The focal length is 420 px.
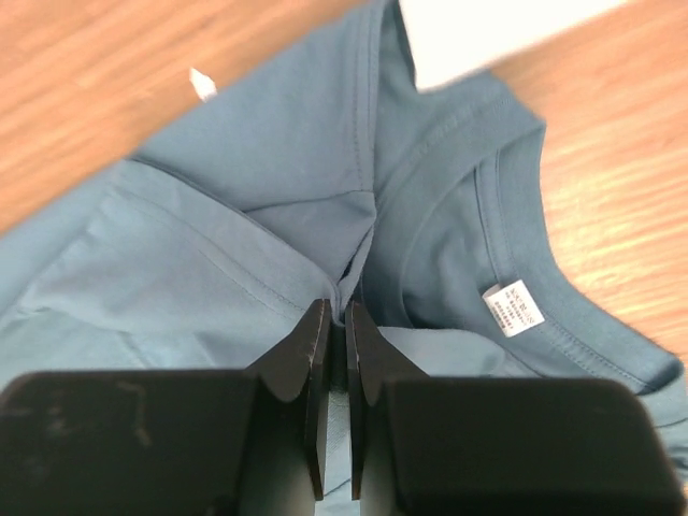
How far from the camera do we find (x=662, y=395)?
0.675 feet

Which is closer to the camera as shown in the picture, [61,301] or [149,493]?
[149,493]

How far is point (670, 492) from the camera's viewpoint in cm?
2.9

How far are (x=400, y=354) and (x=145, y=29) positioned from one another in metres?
0.212

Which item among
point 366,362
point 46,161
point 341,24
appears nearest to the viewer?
point 366,362

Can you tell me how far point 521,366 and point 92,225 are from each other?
23.1 cm

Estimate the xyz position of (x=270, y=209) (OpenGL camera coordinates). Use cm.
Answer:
(-3.5, 2.2, -19.5)

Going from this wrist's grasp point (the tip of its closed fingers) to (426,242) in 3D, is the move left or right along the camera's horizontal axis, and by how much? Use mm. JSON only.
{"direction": "right", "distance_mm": 39}

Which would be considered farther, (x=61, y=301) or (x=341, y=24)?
(x=61, y=301)

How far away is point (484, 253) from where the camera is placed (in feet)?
0.628

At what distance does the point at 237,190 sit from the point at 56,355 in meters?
0.154

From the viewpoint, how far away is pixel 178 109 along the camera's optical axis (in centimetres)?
21.8

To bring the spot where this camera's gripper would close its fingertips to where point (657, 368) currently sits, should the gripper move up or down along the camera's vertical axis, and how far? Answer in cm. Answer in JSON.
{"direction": "down", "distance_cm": 3.7}

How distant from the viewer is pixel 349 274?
181mm

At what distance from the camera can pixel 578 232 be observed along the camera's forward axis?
199 millimetres

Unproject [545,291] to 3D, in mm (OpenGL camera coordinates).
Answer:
(96, -17, -201)

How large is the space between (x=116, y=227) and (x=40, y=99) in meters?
0.092

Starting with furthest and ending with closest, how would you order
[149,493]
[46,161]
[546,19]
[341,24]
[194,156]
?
1. [46,161]
2. [194,156]
3. [341,24]
4. [546,19]
5. [149,493]

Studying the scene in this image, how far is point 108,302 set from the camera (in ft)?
0.696

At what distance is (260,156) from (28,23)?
0.499 ft

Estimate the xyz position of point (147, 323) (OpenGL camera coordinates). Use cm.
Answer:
(-9.9, -3.3, -20.9)

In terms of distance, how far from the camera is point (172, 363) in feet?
0.724

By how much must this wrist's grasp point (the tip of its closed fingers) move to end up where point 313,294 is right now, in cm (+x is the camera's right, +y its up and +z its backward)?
(-1.1, 0.2, -3.6)

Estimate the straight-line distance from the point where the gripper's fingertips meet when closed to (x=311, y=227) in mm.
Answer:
52

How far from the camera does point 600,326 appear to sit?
20.4cm

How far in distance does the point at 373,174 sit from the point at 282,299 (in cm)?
7.0

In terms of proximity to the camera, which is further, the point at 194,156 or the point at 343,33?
the point at 194,156
